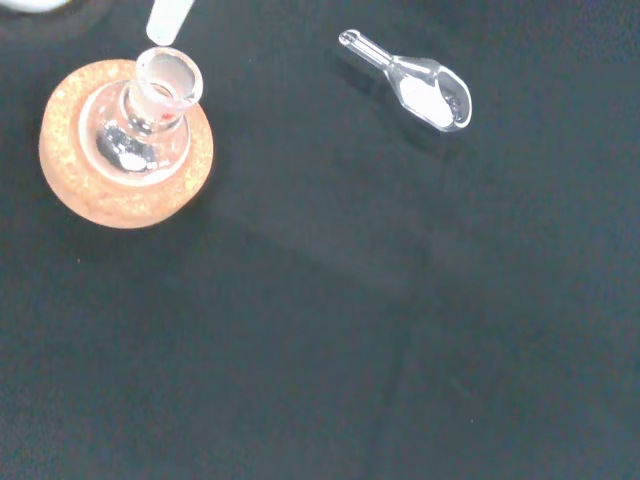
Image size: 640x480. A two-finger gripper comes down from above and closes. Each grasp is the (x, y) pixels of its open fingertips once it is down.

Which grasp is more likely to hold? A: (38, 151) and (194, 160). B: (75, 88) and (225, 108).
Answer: B

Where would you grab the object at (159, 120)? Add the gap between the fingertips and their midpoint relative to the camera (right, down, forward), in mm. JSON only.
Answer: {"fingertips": [[109, 53], [211, 119]], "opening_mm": 50, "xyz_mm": [-71, -68, 272]}

